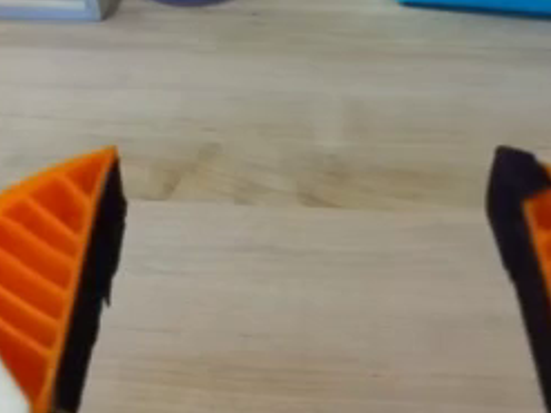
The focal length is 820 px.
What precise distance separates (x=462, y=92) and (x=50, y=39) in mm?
260

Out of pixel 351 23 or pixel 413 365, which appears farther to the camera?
pixel 351 23

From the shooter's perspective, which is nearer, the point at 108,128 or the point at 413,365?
the point at 413,365

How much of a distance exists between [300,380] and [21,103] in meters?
0.242

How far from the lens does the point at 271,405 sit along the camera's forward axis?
32.7 cm

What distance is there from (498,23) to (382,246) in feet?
0.699

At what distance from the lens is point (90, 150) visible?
1.436 feet

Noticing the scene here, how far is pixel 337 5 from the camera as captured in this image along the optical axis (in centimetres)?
53.7

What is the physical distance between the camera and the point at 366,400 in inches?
12.87

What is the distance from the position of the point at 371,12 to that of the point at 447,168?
156mm

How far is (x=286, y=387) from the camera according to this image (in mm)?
332

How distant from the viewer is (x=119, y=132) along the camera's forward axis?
44.6 cm

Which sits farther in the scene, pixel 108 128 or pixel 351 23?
pixel 351 23

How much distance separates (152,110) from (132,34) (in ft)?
0.267

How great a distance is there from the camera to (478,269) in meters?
0.372

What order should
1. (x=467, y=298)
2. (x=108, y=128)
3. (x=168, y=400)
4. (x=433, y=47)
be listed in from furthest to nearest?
(x=433, y=47)
(x=108, y=128)
(x=467, y=298)
(x=168, y=400)

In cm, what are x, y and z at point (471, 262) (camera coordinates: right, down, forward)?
(9.0, 2.5, 37.4)

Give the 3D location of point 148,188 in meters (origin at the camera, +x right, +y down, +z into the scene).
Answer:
(-0.064, -0.010, 0.415)

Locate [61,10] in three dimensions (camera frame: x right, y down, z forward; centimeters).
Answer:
(-13.9, -12.7, 52.3)

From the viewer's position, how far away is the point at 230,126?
448mm

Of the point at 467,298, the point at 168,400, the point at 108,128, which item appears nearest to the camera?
the point at 168,400

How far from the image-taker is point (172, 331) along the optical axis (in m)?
0.353

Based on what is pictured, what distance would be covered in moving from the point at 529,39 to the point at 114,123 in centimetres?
26.1
